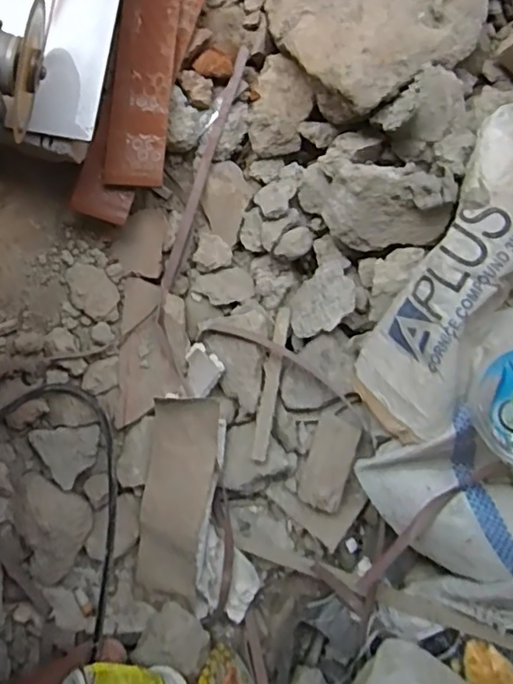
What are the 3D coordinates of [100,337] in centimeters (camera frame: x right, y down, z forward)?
(-14.0, -0.7, 52.3)

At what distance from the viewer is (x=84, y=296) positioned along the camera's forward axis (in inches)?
20.24

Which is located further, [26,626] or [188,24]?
[26,626]

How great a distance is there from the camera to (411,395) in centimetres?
43.9

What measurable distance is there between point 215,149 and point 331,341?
0.629 ft

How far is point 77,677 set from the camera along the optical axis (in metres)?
0.465

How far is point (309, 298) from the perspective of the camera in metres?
0.493

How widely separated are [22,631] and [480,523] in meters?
0.389

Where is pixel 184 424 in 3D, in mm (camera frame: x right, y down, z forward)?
(-61, 62, 502)

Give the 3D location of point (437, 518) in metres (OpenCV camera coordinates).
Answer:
(0.122, 0.115, 0.462)

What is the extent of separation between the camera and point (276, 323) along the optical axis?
51.1 centimetres

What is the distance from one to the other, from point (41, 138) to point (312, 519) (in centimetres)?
37.8

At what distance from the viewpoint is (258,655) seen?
53.7 cm

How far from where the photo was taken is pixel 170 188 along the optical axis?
0.524 m

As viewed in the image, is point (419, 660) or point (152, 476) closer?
point (419, 660)

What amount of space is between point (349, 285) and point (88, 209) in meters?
0.223

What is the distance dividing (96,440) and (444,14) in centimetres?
44.1

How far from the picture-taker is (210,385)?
512mm

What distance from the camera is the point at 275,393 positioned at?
19.78 inches

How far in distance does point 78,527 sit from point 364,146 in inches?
15.45
